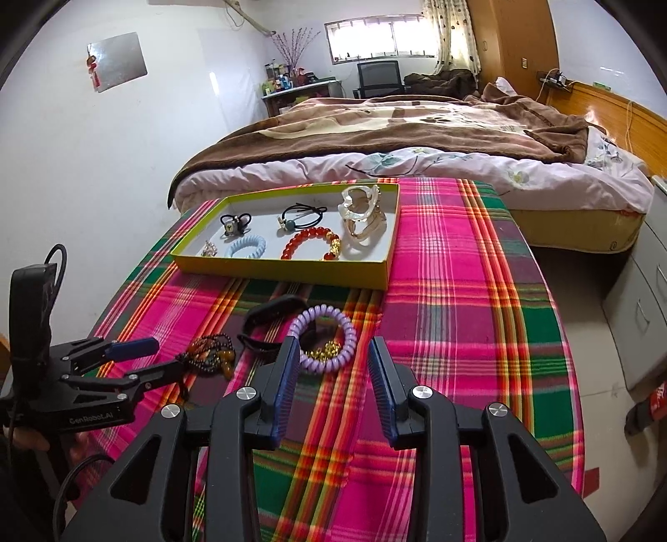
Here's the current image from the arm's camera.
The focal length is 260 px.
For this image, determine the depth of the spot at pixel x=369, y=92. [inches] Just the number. 82.3
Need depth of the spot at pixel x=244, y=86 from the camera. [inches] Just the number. 71.0
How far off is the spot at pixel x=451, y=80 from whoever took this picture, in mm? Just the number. 1589
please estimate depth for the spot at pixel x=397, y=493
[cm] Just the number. 10.9
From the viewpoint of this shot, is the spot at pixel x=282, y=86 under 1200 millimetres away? No.
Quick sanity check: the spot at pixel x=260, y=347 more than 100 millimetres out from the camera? Yes.
